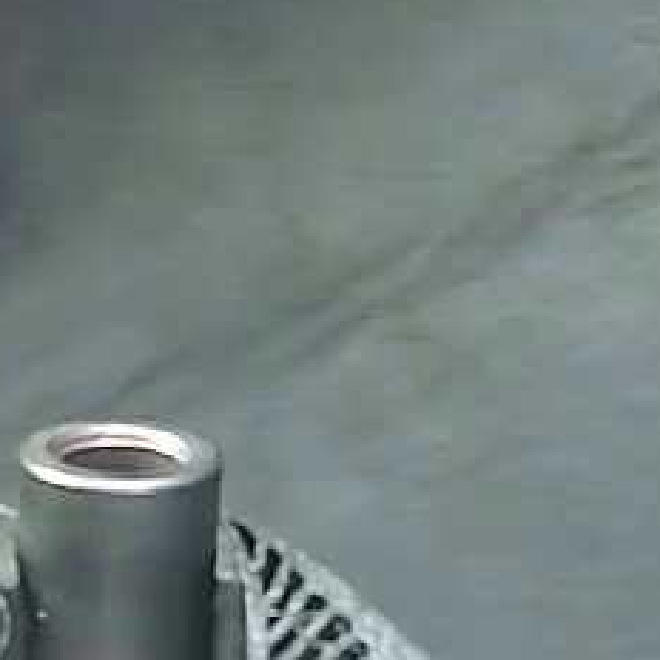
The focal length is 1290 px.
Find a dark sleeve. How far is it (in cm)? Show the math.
Pixel: (115, 655)
Endpoints: (25, 623), (214, 643)
Span in the image = sqrt((214 - 25)^2 + (643 - 623)^2) = 190 px
Physical span ≈ 1.8 cm
Depth = focal length * physical span / span in the image = 1290 * 1.8 / 190 = 12.2 cm
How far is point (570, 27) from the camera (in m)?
0.266
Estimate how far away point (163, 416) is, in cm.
24.6
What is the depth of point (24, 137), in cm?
28.5
